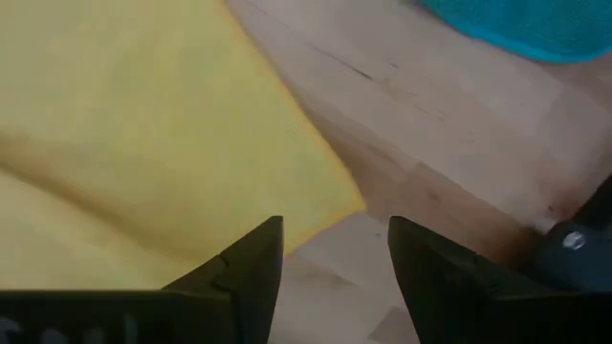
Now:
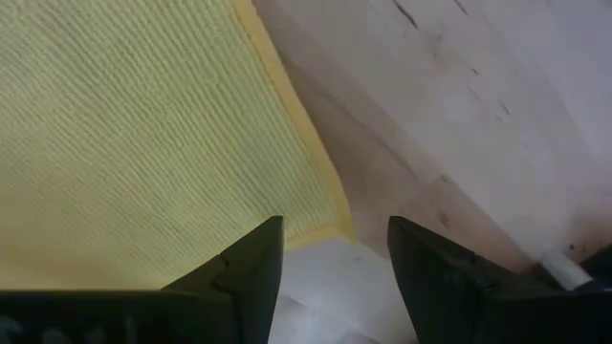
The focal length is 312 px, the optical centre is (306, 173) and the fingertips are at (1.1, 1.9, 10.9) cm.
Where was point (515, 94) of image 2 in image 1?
[449, 104]
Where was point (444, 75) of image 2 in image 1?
[397, 101]
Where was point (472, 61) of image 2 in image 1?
[413, 90]
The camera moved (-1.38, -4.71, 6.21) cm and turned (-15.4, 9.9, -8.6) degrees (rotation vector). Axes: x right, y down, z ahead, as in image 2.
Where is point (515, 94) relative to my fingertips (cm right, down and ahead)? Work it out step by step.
In image 1: (449, 104)
Lens distortion: small
Without the rotation = (449, 104) rotated by (15.4, -9.9, 8.6) degrees = (412, 36)
Shift in x = 412 - 515 = -103 px
Pixels from centre = 412 - 306 = 106 px
Depth = (focal length * move right - pixels from centre * move ahead) / shift = (312 * (-1.38) - 106 * 6.21) / (-103) = (-430.56 - 658.26) / (-103) = -1088.82 / (-103) = 10.6 cm
Right of the camera = (x - centre x) * depth / focal length = (515 - 306) * 10.6 / 312 = 7.1 cm
Down from the camera = (y - centre y) * depth / focal length = (94 - 173) * 10.6 / 312 = -2.7 cm
From the fingertips = (right, down, depth) - fingertips = (7.1, -2.7, 10.6) - (1.1, 1.9, 10.9) = (6.0, -4.6, -0.3) cm
Between the fingers? no
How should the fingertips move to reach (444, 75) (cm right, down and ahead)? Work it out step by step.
In image 1: (397, 101)
Lens distortion: small
Without the rotation = (397, 101) rotated by (15.4, -9.9, 8.6) degrees = (363, 21)
Shift in x = 363 - 444 = -81 px
Pixels from centre = 363 - 306 = 57 px
Depth = (focal length * move right - pixels from centre * move ahead) / shift = (312 * (-1.38) - 57 * 6.21) / (-81) = (-430.56 - 353.97) / (-81) = -784.53 / (-81) = 9.7 cm
Right of the camera = (x - centre x) * depth / focal length = (444 - 306) * 9.7 / 312 = 4.3 cm
Down from the camera = (y - centre y) * depth / focal length = (75 - 173) * 9.7 / 312 = -3.0 cm
From the fingertips = (right, down, depth) - fingertips = (4.3, -3.0, 9.7) - (1.1, 1.9, 10.9) = (3.2, -4.9, -1.2) cm
Between the fingers? no
